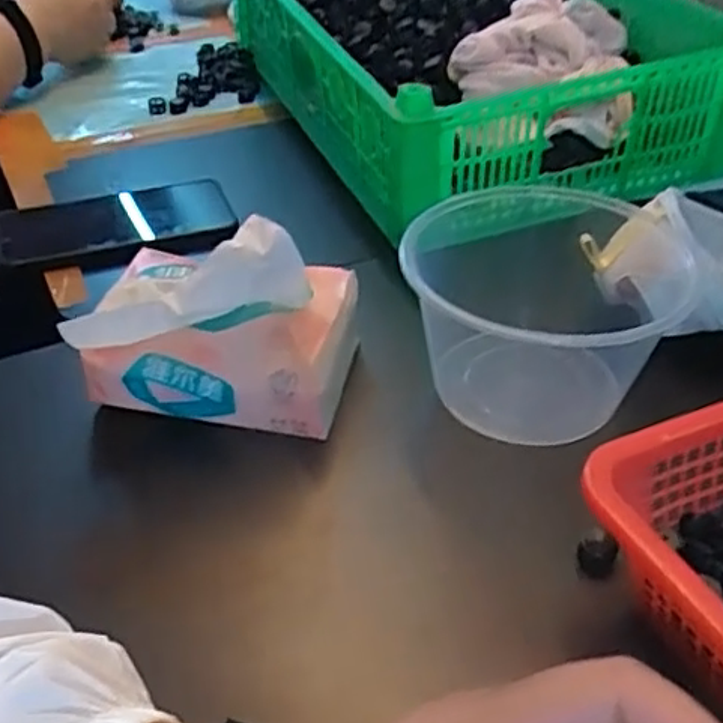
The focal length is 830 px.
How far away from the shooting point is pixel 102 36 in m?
0.85

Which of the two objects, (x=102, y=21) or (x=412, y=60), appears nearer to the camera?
(x=412, y=60)

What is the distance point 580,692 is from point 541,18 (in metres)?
0.56

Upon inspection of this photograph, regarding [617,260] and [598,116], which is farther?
[598,116]

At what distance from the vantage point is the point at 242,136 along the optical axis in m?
0.78

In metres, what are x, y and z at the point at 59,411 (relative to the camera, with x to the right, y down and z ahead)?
(-0.173, 0.029, 0.470)

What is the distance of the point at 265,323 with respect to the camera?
0.42m

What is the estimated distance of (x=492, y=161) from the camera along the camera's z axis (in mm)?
589

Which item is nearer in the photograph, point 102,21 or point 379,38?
point 379,38

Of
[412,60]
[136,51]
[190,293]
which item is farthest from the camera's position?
[136,51]

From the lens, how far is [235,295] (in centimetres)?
40.2

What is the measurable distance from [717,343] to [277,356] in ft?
0.86

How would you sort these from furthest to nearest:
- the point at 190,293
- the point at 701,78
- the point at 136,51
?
the point at 136,51 → the point at 701,78 → the point at 190,293

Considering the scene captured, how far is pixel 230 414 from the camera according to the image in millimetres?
441

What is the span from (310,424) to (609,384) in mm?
159

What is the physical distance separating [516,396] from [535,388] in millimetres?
11

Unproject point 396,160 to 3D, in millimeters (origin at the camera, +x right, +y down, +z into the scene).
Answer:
(23, -135, 577)

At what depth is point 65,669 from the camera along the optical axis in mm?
269

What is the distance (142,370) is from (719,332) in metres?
0.33

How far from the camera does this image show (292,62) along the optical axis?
765mm

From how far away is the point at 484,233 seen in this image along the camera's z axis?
612 millimetres

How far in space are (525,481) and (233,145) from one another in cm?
42.8

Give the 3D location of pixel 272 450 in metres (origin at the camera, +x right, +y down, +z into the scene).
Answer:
(-0.048, 0.048, 0.448)
